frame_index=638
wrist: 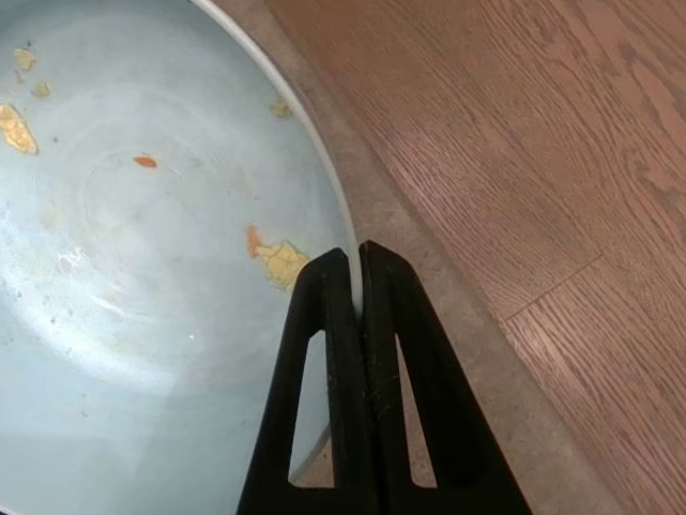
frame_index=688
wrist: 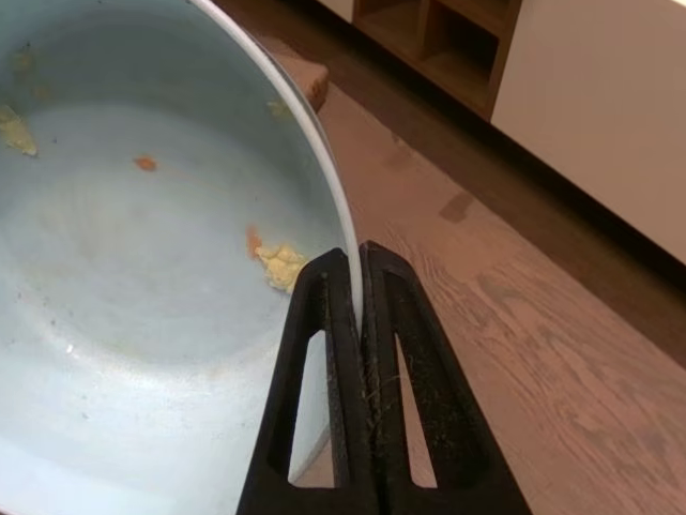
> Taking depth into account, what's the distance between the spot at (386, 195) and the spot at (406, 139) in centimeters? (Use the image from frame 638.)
7.3 cm
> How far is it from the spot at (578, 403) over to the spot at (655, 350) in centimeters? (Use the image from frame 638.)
10.5 cm
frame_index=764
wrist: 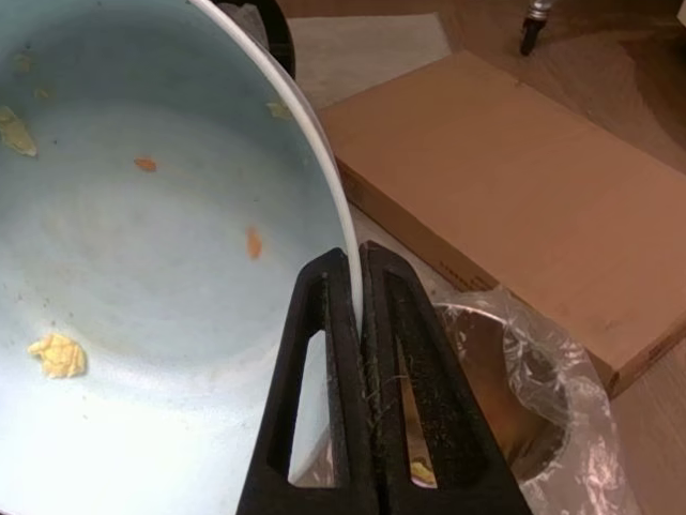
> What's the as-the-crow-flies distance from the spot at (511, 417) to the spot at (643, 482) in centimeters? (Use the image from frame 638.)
15.3 cm
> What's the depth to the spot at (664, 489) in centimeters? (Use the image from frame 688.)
89.2 cm
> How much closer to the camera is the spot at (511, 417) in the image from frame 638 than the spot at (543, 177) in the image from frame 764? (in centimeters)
49.2 cm
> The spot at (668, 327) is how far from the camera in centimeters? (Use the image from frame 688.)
107.8 cm
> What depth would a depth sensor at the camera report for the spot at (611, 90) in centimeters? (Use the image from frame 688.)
99.8 cm
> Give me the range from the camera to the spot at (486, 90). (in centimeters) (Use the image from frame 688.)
125.1 cm
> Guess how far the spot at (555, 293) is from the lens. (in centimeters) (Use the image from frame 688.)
110.3 cm
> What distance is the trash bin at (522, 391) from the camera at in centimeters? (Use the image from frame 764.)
61.8 cm
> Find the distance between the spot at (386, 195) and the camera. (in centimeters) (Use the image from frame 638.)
75.1 cm
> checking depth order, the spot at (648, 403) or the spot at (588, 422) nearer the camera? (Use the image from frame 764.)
the spot at (588, 422)
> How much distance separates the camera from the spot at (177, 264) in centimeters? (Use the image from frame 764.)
19.8 cm
